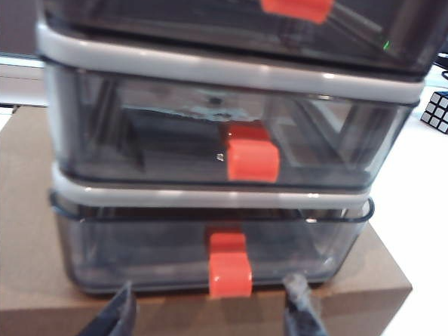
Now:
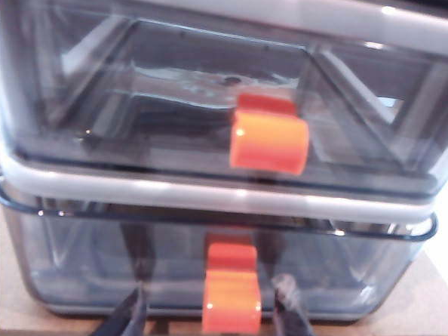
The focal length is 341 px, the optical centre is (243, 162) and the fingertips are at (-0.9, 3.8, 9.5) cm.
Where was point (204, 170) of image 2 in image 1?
[207, 180]
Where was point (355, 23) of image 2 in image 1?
[305, 84]
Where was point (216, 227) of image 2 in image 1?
[215, 222]
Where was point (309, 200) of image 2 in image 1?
[282, 196]
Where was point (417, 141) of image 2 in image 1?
[356, 149]
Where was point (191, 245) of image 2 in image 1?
[197, 235]
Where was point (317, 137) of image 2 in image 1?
[285, 147]
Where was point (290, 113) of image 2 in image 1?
[266, 138]
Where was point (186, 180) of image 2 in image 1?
[194, 188]
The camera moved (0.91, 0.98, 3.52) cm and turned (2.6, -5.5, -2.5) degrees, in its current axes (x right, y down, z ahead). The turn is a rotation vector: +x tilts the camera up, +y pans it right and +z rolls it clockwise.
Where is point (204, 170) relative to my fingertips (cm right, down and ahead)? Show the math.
Same point in image 1: (207, 180)
Lens distortion: small
Without the rotation = (207, 180) rotated by (-2.6, 5.5, 2.5) degrees = (239, 195)
Disparity in x = 239 - 204 = 35 px
Pixels from centre = 239 - 243 = -4 px
Depth = (focal length * move right - pixels from centre * move ahead) / disparity = (341 * 0.91 - (-4) * 3.52) / 35 = (310.31 - (-14.08)) / 35 = 324.39 / 35 = 9.3 cm
Right of the camera = (x - centre x) * depth / focal length = (204 - 243) * 9.3 / 341 = -1.1 cm
Down from the camera = (y - centre y) * depth / focal length = (170 - 162) * 9.3 / 341 = 0.2 cm
Offset = (right, down, depth) - fingertips = (-1.1, 0.2, 9.3) - (-0.9, 3.8, 9.5) = (-0.2, -3.6, -0.2) cm
Between the fingers? no
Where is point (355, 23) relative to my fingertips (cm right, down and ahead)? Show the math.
Same point in image 1: (305, 84)
Lens distortion: small
Without the rotation = (305, 84) rotated by (-2.6, 5.5, 2.5) degrees = (342, 102)
Disparity in y = 102 - 23 = 79 px
Pixels from centre = 102 - 162 = -60 px
Depth = (focal length * move down - pixels from centre * move ahead) / disparity = (341 * 0.98 - (-60) * 3.52) / 79 = (334.18 - (-211.2)) / 79 = 545.38 / 79 = 6.9 cm
Right of the camera = (x - centre x) * depth / focal length = (355 - 243) * 6.9 / 341 = 2.3 cm
Down from the camera = (y - centre y) * depth / focal length = (23 - 162) * 6.9 / 341 = -2.8 cm
Offset = (right, down, depth) - fingertips = (2.3, -2.8, 6.9) - (-0.9, 3.8, 9.5) = (3.2, -6.6, -2.6) cm
Between the fingers? no
